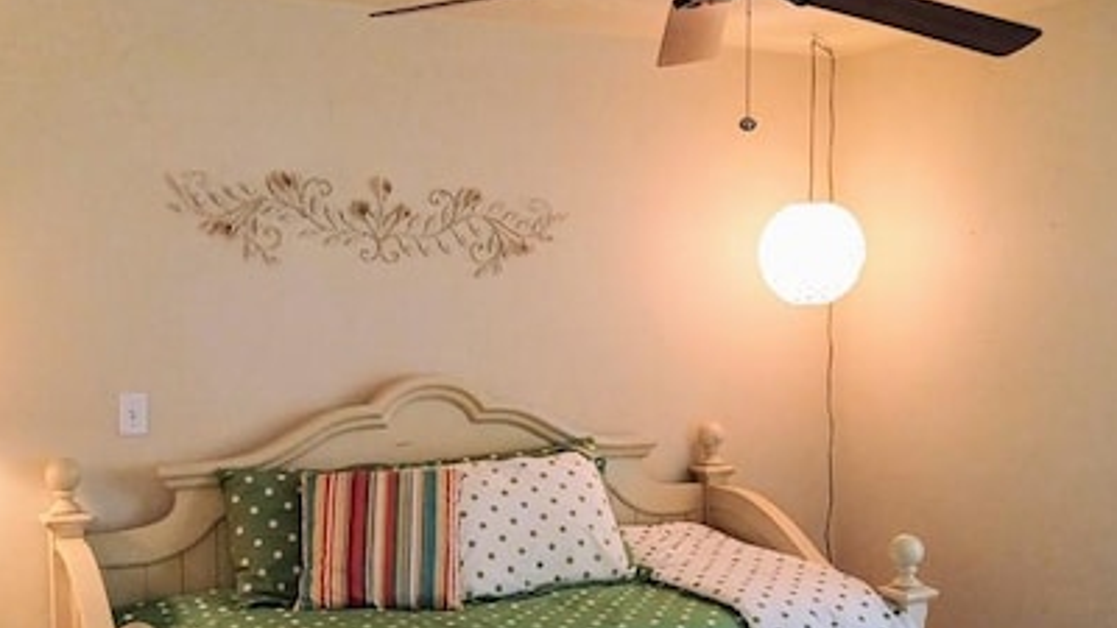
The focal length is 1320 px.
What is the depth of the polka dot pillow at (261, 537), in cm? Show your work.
Edge pixels: (261, 466), (261, 606)
True span ~ 35.0 cm
Apparent span = 606 - 466 = 140 px
Distance from the camera = focal length * true span / apparent span = 1320 * 35.0 / 140 = 330.0 cm
